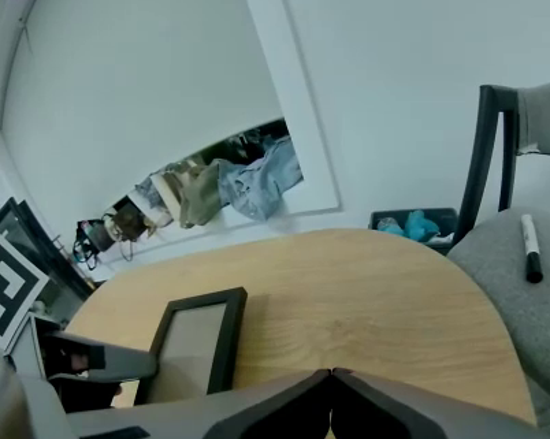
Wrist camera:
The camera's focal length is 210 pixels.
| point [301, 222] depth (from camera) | 0.816 m |
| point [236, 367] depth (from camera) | 0.174 m |
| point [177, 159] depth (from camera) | 1.116 m |
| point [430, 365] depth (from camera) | 0.098 m |
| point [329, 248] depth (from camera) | 0.275 m |
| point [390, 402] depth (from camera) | 0.049 m |
